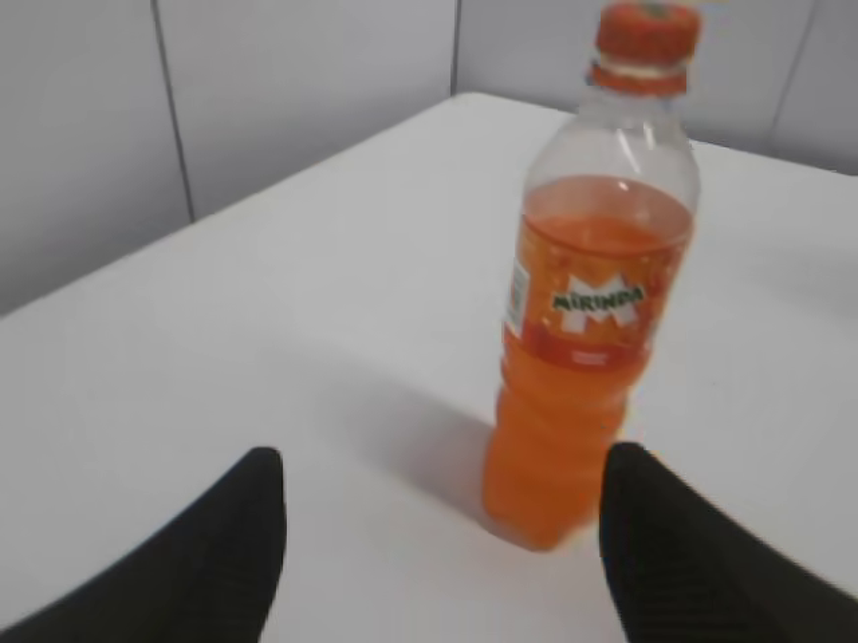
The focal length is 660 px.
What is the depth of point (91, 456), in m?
0.346
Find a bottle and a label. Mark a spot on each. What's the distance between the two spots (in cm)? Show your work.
Bottle: at (611, 188), depth ~ 22.3 cm
Label: at (585, 308), depth ~ 22.8 cm
Difference across the image ~ 4.1 cm
Depth difference = 22.8 - 22.3 = 0.5 cm
Distance = sqrt(difference across the image**2 + depth difference**2) = sqrt(4.1**2 + 0.5**2) = 4.1 cm
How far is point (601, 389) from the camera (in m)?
0.251
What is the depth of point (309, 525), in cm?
31.8
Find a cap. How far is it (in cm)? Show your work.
Position in the image: (648, 39)
Opposite edges: (596, 40), (692, 53)
Apparent size = sqrt((692 - 596)**2 + (53 - 40)**2) = 97 px
Physical size ~ 2.9 cm
Distance = focal length * physical size / apparent size = 660 * 2.9 / 97 = 19.7 cm
